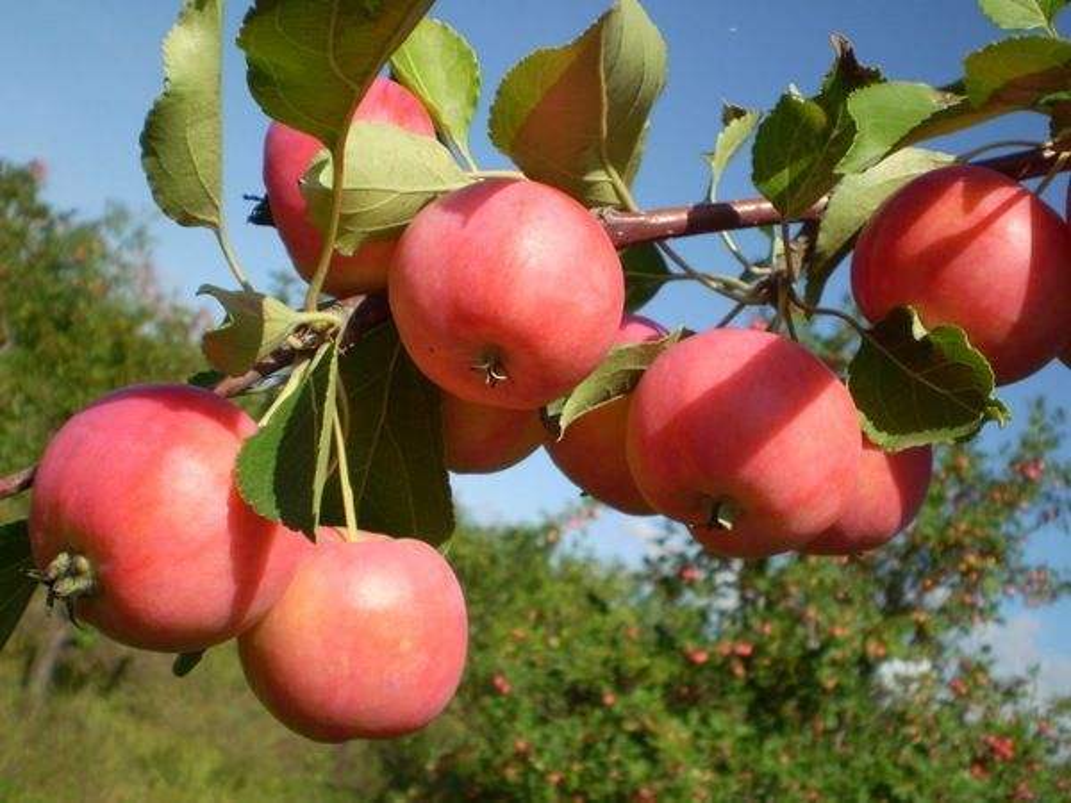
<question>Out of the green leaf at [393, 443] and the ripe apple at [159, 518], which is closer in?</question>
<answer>The ripe apple.</answer>
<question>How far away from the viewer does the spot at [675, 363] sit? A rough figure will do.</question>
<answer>43 cm.</answer>
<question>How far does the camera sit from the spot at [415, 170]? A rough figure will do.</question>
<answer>44 cm.</answer>
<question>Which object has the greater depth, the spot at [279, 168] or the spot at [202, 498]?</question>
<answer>The spot at [279, 168].</answer>
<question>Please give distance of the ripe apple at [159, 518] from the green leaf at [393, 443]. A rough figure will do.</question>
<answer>9 cm.</answer>
